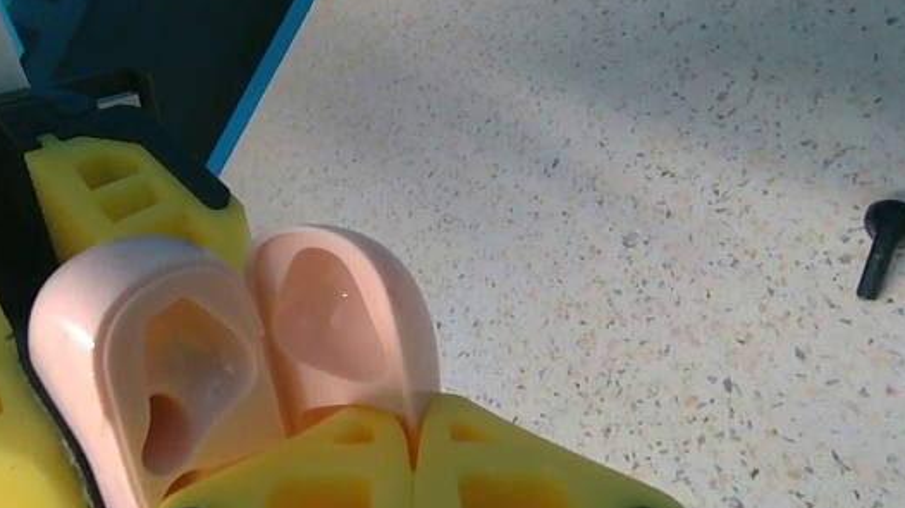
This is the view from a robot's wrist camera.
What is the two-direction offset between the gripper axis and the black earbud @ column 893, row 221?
Move the gripper 5.9 in to the right and 1.2 in down.
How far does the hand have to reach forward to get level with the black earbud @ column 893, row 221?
4.5 in more.
